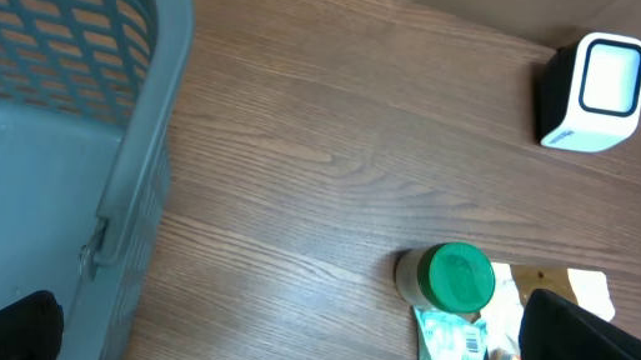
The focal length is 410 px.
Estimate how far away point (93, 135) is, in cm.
43.1
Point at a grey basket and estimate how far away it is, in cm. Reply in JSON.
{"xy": [35, 34], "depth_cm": 28.6}
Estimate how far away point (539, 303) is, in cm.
8.9
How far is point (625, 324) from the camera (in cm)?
46.7
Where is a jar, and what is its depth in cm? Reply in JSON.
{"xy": [444, 271], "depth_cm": 37.6}
